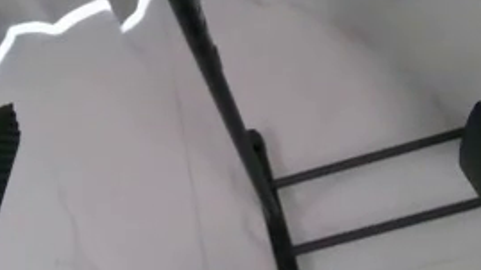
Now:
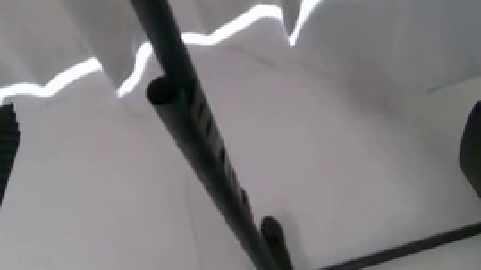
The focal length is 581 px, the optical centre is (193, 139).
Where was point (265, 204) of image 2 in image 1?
[250, 121]
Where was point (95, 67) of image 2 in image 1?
[103, 6]
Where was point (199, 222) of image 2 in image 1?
[190, 137]
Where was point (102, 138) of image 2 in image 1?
[106, 67]
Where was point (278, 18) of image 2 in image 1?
out of view
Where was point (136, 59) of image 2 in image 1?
out of view
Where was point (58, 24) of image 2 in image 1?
out of view
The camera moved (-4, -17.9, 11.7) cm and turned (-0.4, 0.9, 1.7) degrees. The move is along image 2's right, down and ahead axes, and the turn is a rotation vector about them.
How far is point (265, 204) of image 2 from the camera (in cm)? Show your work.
In image 1: (250, 121)
Lens distortion: small
Corrected for the turn = (250, 121) rotated by (0.4, -0.9, -1.7) degrees = (240, 115)
Parallax in y = 115 - 204 = -89 px
Pixels from centre = 115 - 139 = -24 px
Depth = (focal length × move down - pixels from centre × move ahead) / parallax = (581 × (-17.9) - (-24) × 11.7) / (-89) = (-10399.9 - (-280.8)) / (-89) = -10119.1 / (-89) = 113.7 cm
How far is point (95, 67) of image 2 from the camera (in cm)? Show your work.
In image 1: (103, 6)
Lens distortion: small
Corrected for the turn = (103, 6) rotated by (0.4, -0.9, -1.7) degrees = (89, 4)
Parallax in y = 4 - 67 = -63 px
Pixels from centre = 4 - 139 = -135 px
Depth = (focal length × move down - pixels from centre × move ahead) / parallax = (581 × (-17.9) - (-135) × 11.7) / (-63) = (-10399.9 - (-1579.5)) / (-63) = -8820.4 / (-63) = 140.0 cm
